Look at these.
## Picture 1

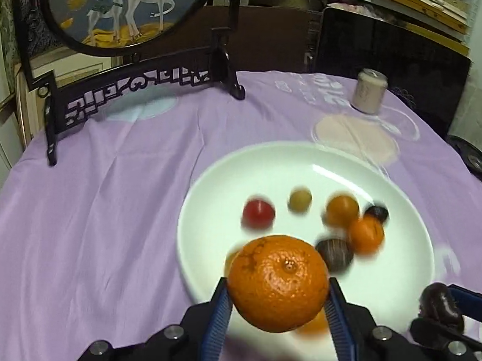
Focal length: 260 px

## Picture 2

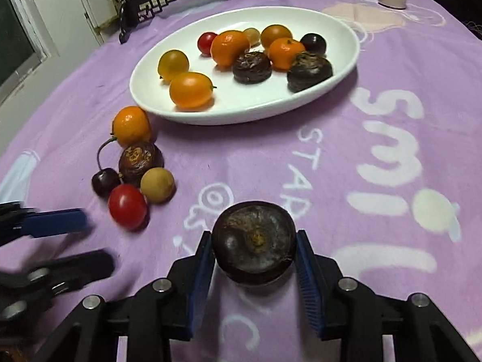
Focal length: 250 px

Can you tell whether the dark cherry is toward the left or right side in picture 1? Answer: right
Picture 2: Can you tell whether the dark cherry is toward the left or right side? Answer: right
